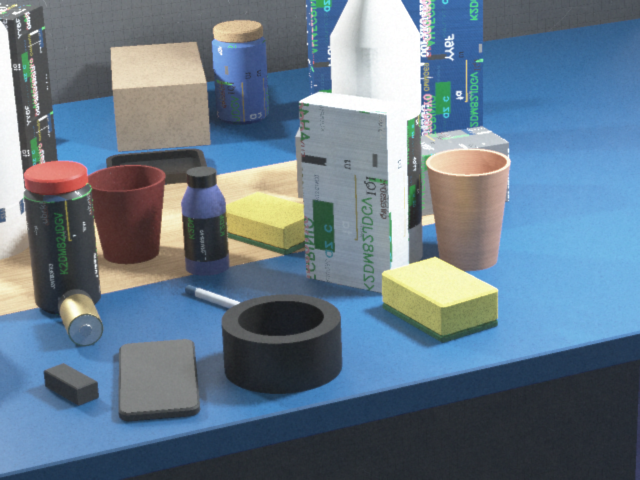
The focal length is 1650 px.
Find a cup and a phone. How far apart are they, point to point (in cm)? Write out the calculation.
Cup: pixel (468, 205), depth ≈ 162.6 cm
Phone: pixel (158, 380), depth ≈ 143.6 cm
Difference in the image plane ≈ 32.7 cm
Depth difference = 162.6 − 143.6 = 19.0 cm
Distance = √(difference in the image plane² + depth difference²) = √(32.7² + 19.0²) = 37.8 cm
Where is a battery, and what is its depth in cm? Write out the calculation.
Position in the image: (80, 317)
Edges: (64, 324), (96, 310)
Apparent size = √((96 − 64)² + (324 − 310)²) = 35 px
Actual size ≈ 3.2 cm
Distance from the camera = focal length × actual size ÷ apparent size = 1650 × 3.2 ÷ 35 = 150.9 cm
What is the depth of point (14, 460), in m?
1.328
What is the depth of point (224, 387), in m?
1.437
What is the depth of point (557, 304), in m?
1.576
